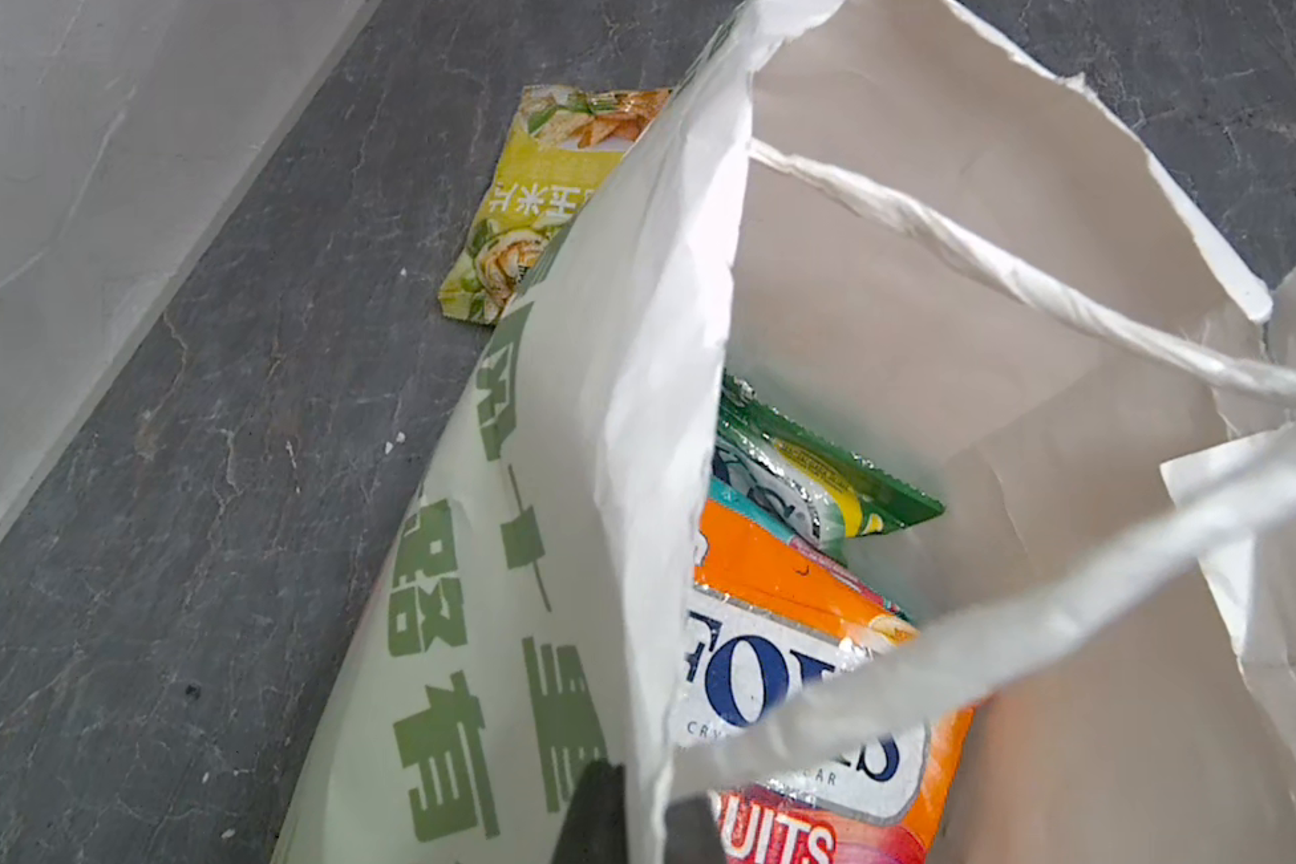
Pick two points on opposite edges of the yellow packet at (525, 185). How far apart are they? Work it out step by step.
Physical size ≈ 13.4 cm
Edge pixels: (440, 294), (599, 92)
Size in the image = √((599 − 440)² + (294 − 92)²) = 257 px
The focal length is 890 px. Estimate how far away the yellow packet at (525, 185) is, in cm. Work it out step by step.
Distance from the camera = focal length × physical size / size in the image = 890 × 13.4 / 257 = 46.4 cm
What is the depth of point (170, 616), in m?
0.422
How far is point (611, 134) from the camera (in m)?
0.463
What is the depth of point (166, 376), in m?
0.521
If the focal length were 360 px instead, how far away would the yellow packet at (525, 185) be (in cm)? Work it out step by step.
Distance from the camera = focal length × physical size / size in the image = 360 × 13.4 / 257 = 18.8 cm
